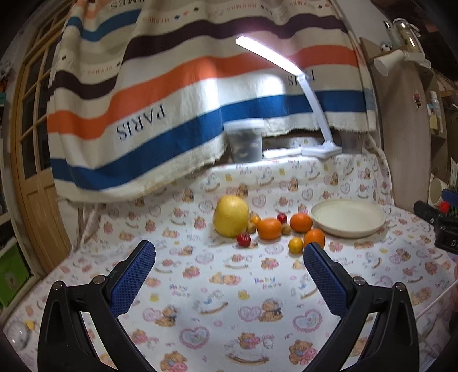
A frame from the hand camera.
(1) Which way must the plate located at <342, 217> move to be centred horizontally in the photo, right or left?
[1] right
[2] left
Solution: [2] left
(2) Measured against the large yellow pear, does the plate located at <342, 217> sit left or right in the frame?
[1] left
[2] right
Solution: [2] right
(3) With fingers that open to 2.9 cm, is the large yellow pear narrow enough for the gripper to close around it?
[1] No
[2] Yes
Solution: [1] No
